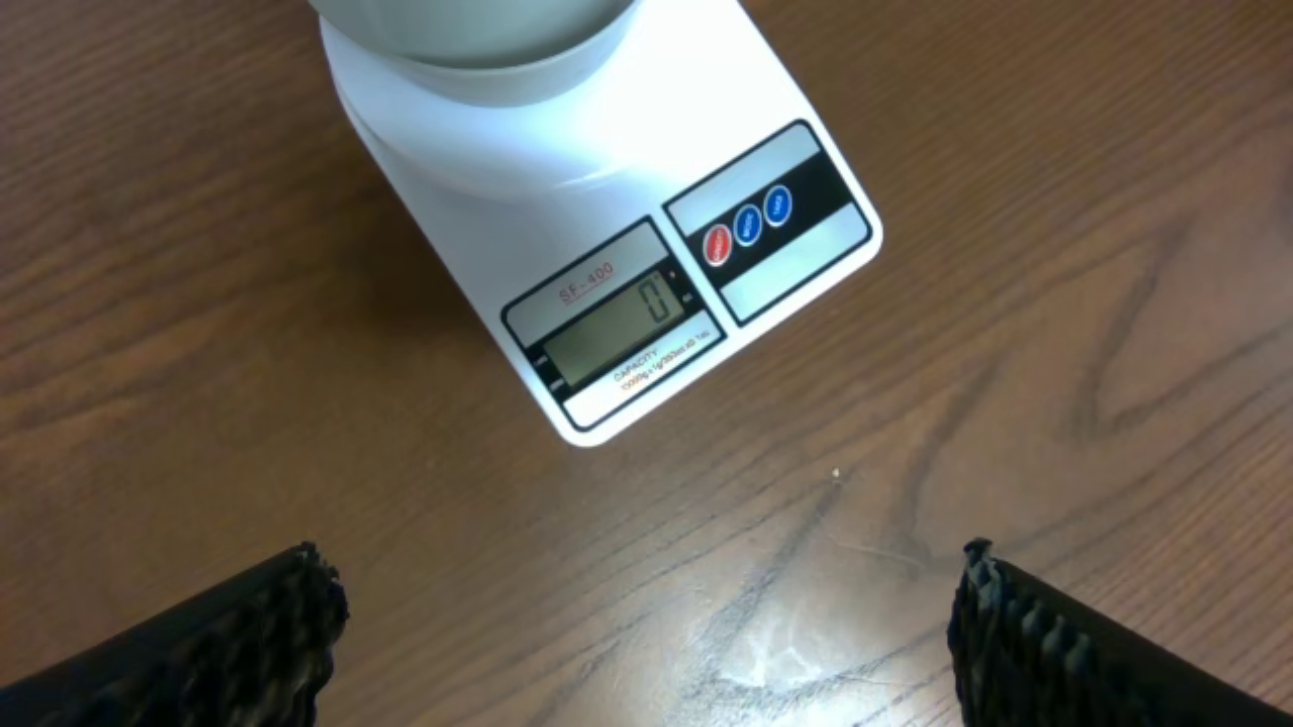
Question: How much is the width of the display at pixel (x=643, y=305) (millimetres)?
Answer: Roughly 19 millimetres

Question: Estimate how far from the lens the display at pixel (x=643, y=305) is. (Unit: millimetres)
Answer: Roughly 248 millimetres

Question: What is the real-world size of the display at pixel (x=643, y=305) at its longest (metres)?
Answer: Roughly 0.051 metres

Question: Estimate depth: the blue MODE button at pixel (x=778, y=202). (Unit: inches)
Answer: Roughly 10.0 inches

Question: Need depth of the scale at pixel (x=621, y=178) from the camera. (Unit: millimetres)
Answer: Roughly 247 millimetres

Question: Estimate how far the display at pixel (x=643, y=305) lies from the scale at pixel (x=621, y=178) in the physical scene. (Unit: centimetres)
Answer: Roughly 4.9 centimetres

